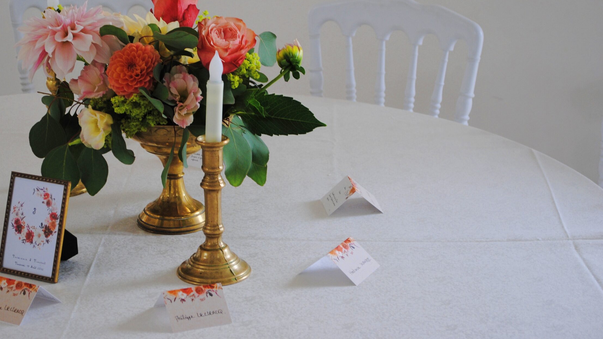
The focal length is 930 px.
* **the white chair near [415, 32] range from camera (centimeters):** 217.5
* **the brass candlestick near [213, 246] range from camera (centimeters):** 122.2
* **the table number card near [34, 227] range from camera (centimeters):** 124.5
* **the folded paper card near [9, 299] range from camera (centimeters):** 118.4
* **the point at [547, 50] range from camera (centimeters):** 290.4
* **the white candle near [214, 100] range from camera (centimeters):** 111.1
